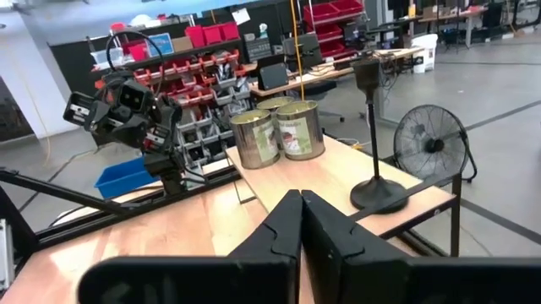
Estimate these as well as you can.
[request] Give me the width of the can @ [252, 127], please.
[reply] That'd be about 72 millimeters.
